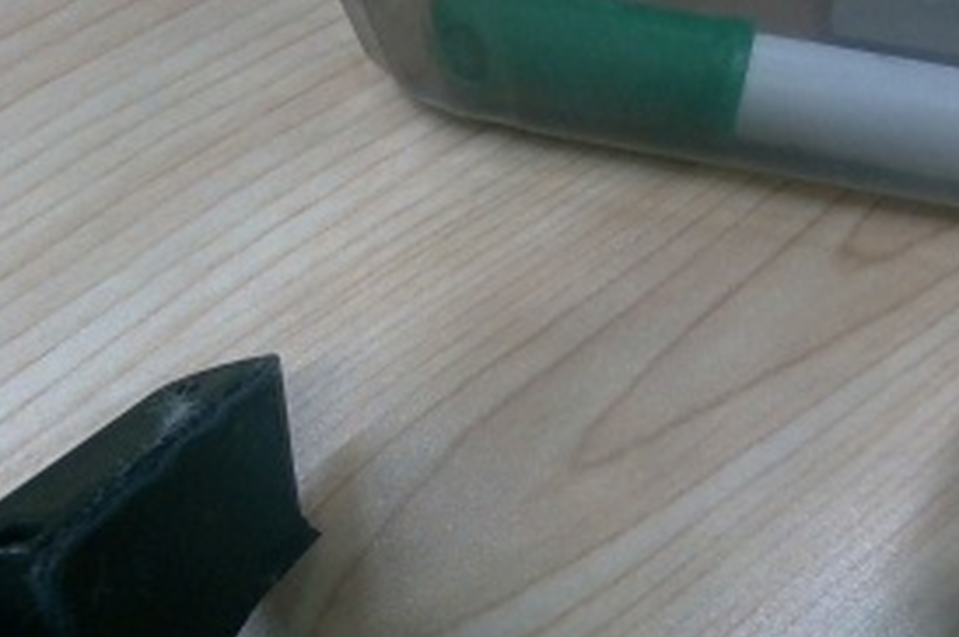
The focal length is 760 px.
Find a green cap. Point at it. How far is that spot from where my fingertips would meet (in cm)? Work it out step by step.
Where the fingertips would meet: pixel (660, 414), depth ≈ 11.4 cm
Green cap: pixel (572, 61), depth ≈ 10.3 cm
Forward = object depth − fingertip depth = 10.3 − 11.4 = -1.1 cm
Right of the fingertips ≈ -1.3 cm
Down from the fingertips ≈ -4.8 cm
Straight-line distance = √(forward² + right² + down²) = √((-1.1)² + (-1.3)² + (-4.8)²) = 5.1 cm
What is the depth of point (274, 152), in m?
0.123
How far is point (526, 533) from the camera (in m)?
0.099
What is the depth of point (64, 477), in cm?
6.1
